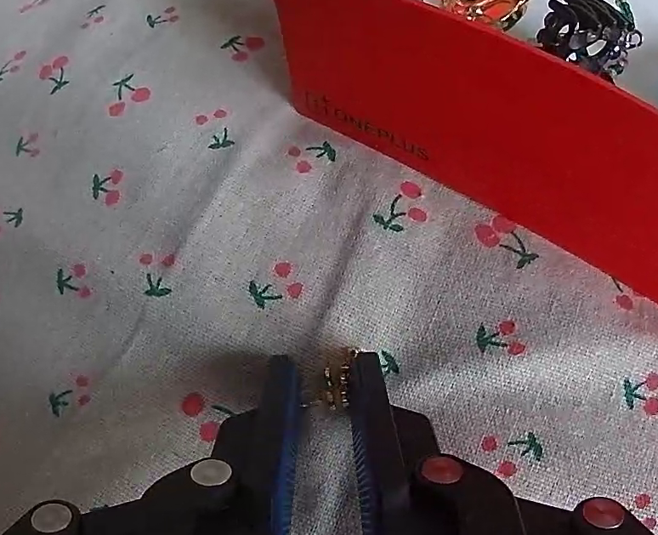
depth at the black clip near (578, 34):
3.7 inches.
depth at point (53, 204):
5.5 inches.
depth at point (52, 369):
4.7 inches.
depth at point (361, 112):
5.2 inches.
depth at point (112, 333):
4.8 inches.
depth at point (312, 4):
4.4 inches.
